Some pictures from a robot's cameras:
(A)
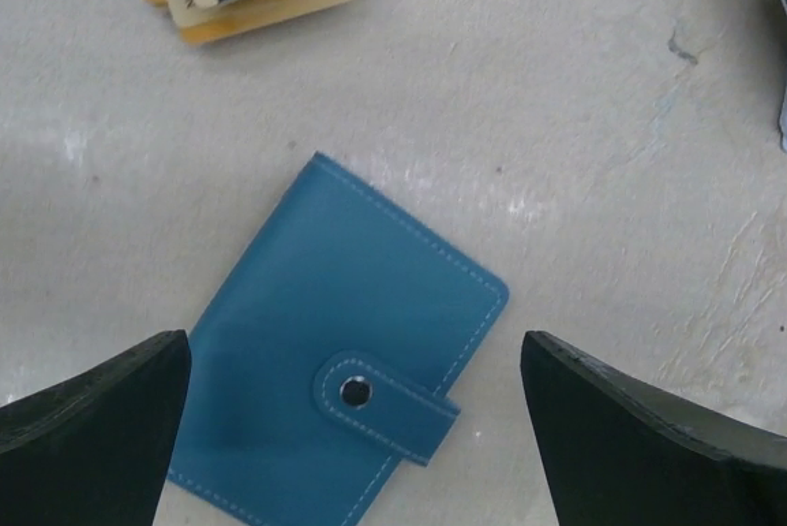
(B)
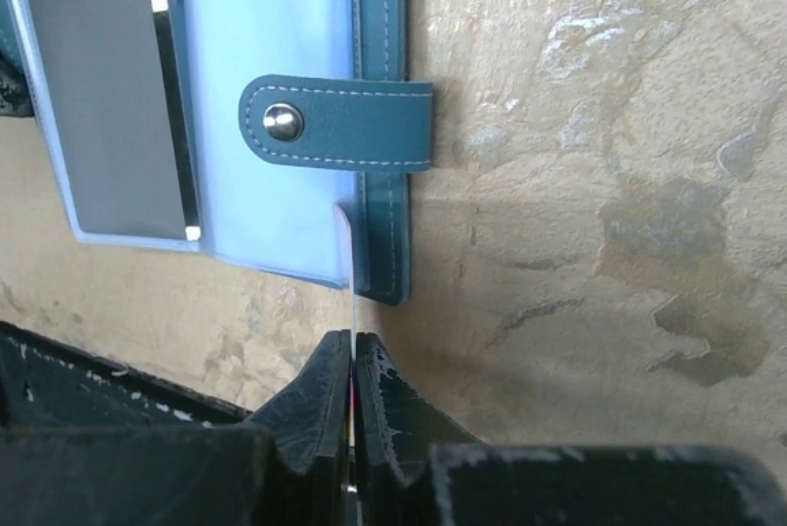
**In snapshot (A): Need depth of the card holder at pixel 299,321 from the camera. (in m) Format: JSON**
{"estimate_m": 0.175}

